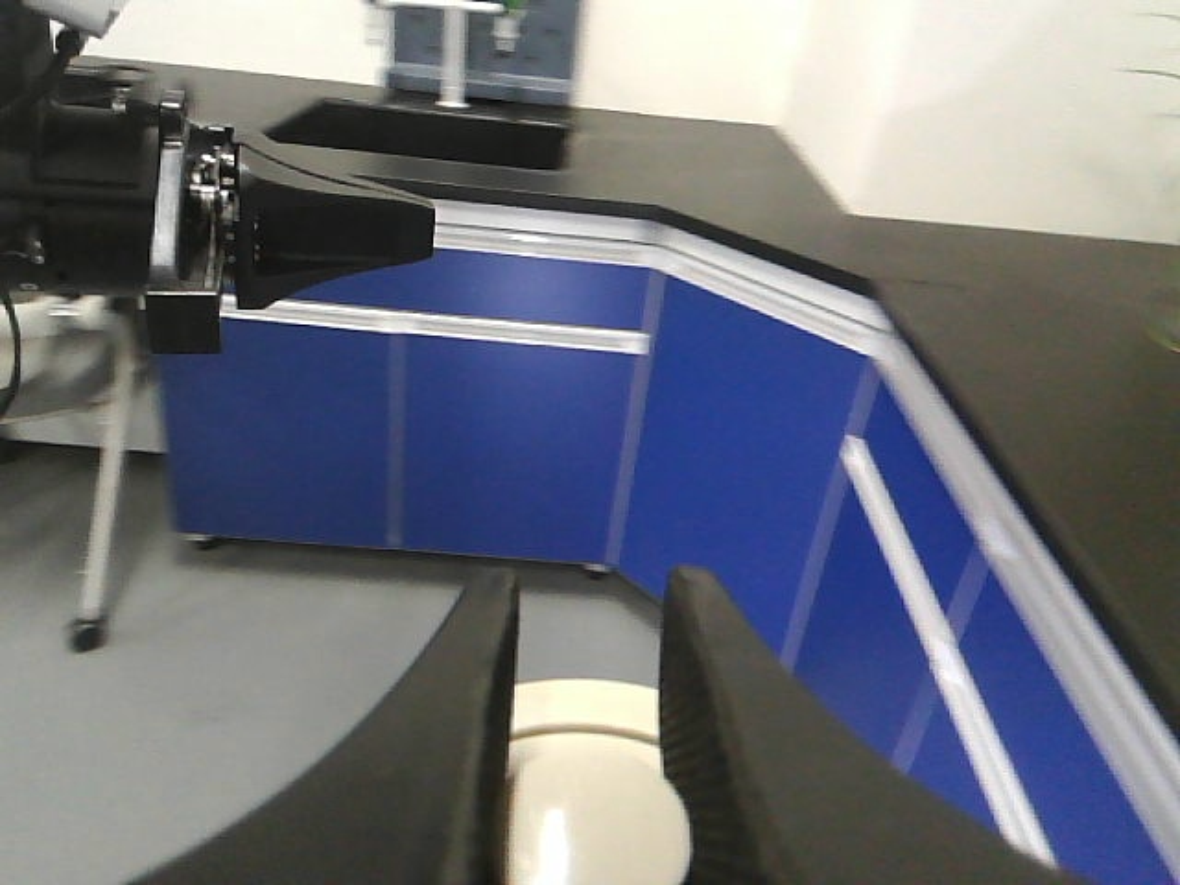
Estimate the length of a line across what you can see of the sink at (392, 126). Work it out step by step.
Physical size: about 50.4 cm
Endpoints: (290, 117), (567, 144)
Apparent size = sqrt((567 - 290)^2 + (144 - 117)^2) = 278 px
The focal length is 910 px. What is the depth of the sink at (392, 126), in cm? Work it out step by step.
Depth = focal length * physical size / apparent size = 910 * 50.4 / 278 = 165.0 cm
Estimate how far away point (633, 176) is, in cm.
148.3
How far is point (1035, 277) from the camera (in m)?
1.154
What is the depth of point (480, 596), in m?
0.111
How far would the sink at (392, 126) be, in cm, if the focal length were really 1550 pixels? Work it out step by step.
Depth = focal length * physical size / apparent size = 1550 * 50.4 / 278 = 281.0 cm
